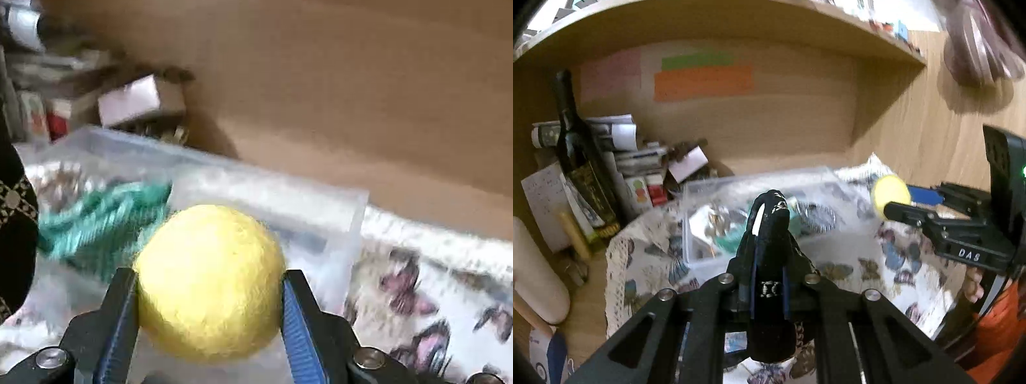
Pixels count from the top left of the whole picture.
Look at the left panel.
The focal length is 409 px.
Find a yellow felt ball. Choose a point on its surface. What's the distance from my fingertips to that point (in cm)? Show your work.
Where the fingertips would meet: at (211, 294), depth ≈ 12.9 cm
Yellow felt ball: at (211, 279), depth ≈ 10.7 cm
Forward = object depth − fingertip depth = 10.7 − 12.9 = -2.2 cm
Right of the fingertips ≈ 0.0 cm
Down from the fingertips ≈ -1.0 cm
Straight-line distance = √(forward² + right² + down²) = √((-2.2)² + 0.0² + (-1.0)²) = 2.4 cm
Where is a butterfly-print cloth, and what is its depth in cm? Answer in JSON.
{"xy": [450, 339], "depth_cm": 24.0}
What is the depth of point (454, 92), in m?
0.353
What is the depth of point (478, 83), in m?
0.337
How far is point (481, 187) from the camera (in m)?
0.380
